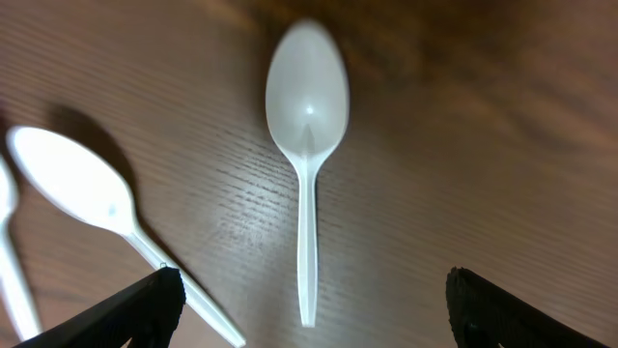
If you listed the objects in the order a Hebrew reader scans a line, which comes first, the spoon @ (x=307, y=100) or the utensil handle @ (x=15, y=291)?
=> The spoon
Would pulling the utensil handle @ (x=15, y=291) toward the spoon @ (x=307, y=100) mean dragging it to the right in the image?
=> Yes
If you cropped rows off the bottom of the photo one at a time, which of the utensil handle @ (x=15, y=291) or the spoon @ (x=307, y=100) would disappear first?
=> The utensil handle
